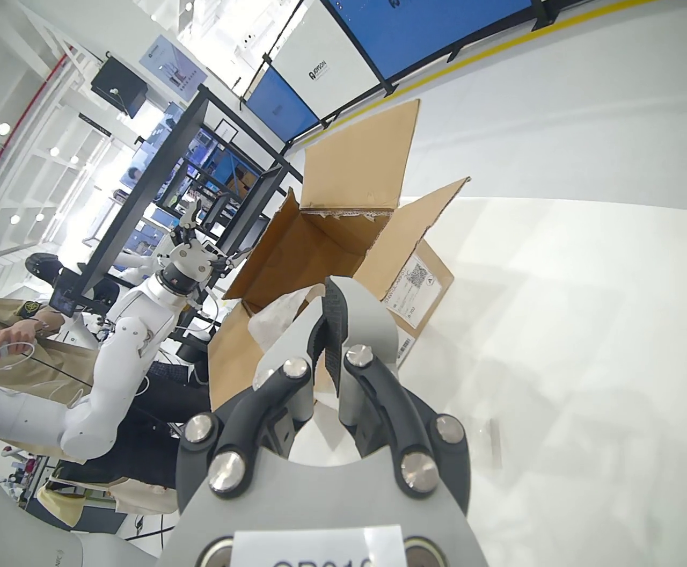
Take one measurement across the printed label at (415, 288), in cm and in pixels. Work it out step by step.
Actual size ≈ 7.4 cm
Edges: (398, 315), (428, 270)
Size in pixels = √((428 - 398)² + (315 - 270)²) = 54 px
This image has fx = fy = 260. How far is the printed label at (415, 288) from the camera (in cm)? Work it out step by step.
Distance = focal length × actual size / size in pixels = 260 × 7.4 / 54 = 35.6 cm
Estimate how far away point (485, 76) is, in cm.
158.8
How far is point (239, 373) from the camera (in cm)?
37.2
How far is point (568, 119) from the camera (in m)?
1.034
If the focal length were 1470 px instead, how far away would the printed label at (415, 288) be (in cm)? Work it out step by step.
Distance = focal length × actual size / size in pixels = 1470 × 7.4 / 54 = 201.4 cm
